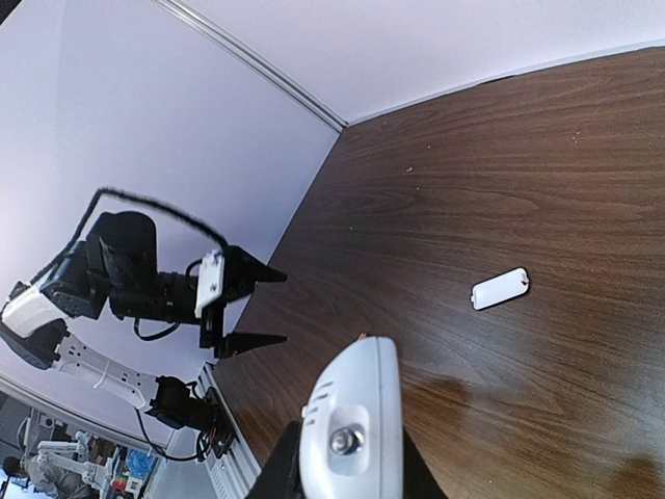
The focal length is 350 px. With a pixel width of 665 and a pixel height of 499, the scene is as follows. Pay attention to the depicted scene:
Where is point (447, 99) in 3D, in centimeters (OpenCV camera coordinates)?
(19.5, -26.3, 57.0)

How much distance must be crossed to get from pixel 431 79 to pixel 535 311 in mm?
494

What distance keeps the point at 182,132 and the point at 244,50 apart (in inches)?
10.57

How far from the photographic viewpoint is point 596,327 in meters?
0.225

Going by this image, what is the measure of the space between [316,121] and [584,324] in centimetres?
84.4

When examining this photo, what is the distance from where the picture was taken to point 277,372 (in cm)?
55.5

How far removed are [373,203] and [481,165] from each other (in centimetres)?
20.8

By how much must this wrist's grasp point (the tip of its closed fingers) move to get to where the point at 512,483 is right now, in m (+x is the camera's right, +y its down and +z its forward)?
(0.137, 0.132, 0.119)

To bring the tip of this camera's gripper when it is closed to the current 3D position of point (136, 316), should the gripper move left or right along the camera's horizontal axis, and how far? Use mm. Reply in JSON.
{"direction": "left", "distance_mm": 220}

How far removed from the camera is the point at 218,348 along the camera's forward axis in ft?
1.182

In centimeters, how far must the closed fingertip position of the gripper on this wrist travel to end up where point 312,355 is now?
43.2

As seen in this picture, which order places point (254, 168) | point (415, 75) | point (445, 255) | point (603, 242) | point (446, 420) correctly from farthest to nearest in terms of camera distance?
point (254, 168) → point (415, 75) → point (445, 255) → point (446, 420) → point (603, 242)

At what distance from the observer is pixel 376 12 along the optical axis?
1.700ft

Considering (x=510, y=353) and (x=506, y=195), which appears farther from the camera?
(x=506, y=195)

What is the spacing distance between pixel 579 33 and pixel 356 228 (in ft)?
1.536

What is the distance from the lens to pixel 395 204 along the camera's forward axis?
54.0cm

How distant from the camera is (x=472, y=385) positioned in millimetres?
293

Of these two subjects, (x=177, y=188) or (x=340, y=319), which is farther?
(x=177, y=188)

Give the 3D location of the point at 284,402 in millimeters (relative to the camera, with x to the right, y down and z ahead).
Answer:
(-82, 237, 500)

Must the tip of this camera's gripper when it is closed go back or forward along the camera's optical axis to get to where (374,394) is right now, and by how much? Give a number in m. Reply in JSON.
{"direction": "back", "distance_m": 0.033}

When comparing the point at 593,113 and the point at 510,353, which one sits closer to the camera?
the point at 510,353

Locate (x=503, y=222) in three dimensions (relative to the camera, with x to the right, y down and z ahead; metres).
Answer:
(0.181, -0.027, 0.357)

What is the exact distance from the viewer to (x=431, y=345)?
35.5cm

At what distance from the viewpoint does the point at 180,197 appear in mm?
762

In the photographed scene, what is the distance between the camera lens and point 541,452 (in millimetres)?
209

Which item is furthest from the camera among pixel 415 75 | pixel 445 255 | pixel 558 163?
pixel 415 75

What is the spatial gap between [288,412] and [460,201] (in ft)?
1.252
